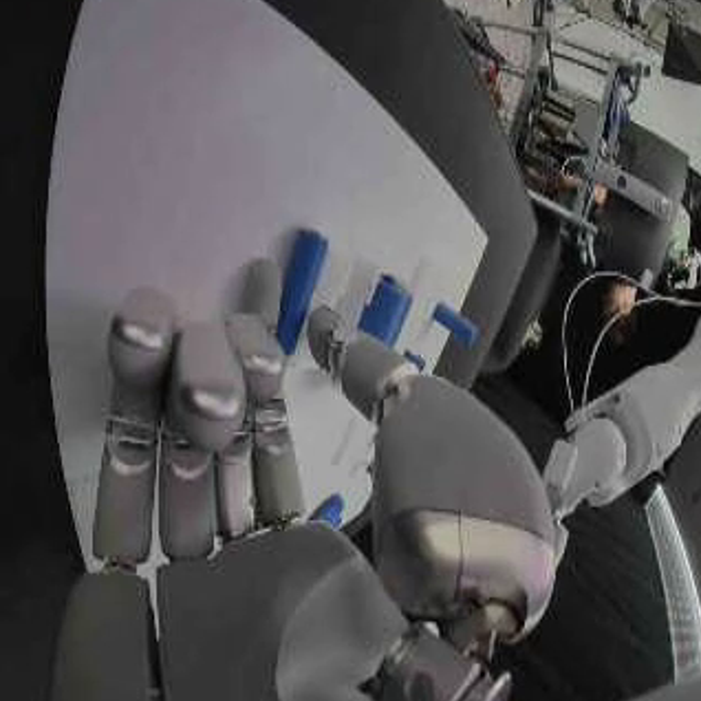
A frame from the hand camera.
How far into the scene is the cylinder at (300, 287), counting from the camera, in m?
Around 0.13 meters

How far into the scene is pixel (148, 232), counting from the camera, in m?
Around 0.08 meters

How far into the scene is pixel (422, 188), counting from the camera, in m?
Around 0.19 meters

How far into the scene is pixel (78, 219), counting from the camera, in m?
Around 0.06 meters

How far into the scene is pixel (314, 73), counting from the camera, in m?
Around 0.10 meters

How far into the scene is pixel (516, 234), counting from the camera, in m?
Around 0.45 meters

